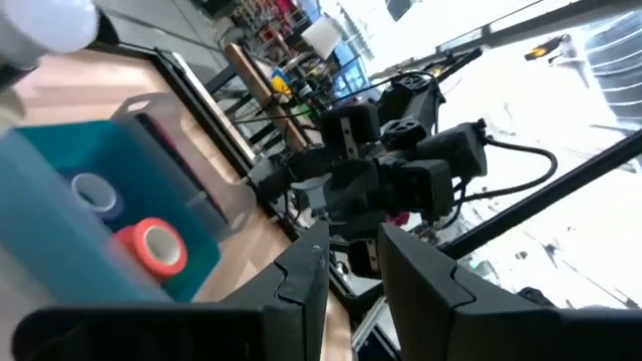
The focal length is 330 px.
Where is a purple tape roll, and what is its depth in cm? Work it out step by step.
Position in the image: (95, 191)
Edges: (73, 173), (117, 216)
Size in pixels = √((117 - 73)² + (216 - 173)²) = 62 px
True size ≈ 6.0 cm
Depth = focal length × true size / size in pixels = 330 × 6.0 / 62 = 31.9 cm
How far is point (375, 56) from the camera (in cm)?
444.6
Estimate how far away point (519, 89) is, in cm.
343.8
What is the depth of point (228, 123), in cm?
83.2
